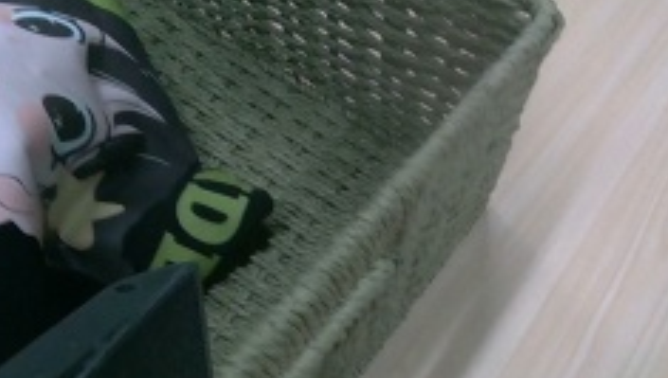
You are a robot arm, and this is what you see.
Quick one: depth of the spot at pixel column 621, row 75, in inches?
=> 14 in
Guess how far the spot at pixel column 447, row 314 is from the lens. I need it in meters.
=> 0.26 m
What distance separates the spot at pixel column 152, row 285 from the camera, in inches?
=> 3 in
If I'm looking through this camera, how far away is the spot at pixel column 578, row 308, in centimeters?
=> 26 cm
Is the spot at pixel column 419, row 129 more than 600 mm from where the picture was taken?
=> no
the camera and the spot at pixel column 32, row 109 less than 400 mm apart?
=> yes
